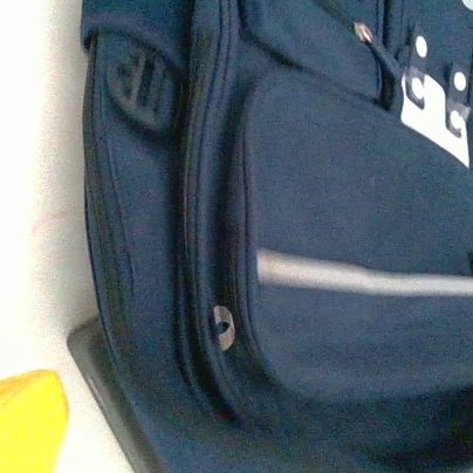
The distance from the fingertips to the bag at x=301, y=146 is 141 millimeters.
